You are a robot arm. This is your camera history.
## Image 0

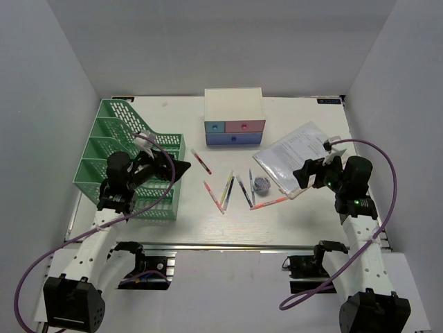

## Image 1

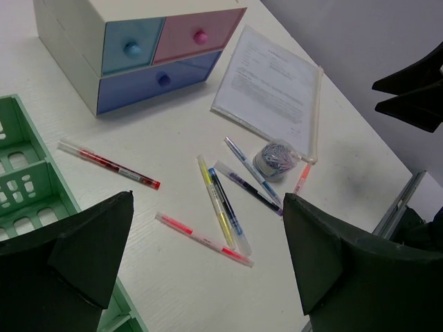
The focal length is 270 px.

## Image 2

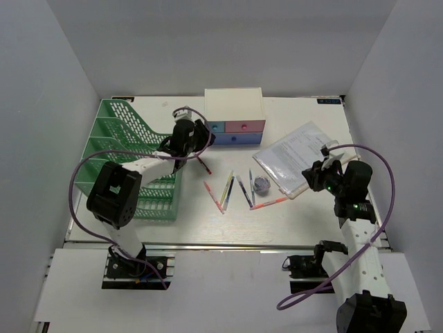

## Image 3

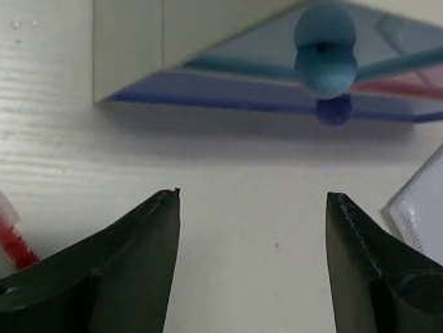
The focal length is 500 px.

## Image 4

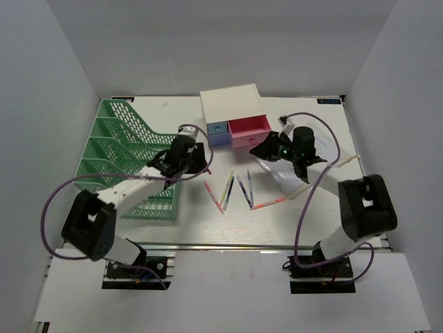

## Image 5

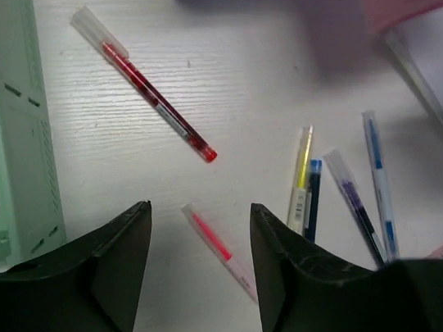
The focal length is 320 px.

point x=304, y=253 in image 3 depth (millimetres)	292
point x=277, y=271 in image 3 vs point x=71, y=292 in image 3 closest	point x=71, y=292 in image 3
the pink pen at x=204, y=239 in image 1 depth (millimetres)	370
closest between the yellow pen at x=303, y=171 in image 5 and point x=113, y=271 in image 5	point x=113, y=271 in image 5
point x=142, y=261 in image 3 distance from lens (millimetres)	112
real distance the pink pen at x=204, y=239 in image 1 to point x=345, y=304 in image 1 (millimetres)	304
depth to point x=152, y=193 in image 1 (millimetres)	376
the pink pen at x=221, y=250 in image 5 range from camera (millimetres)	251
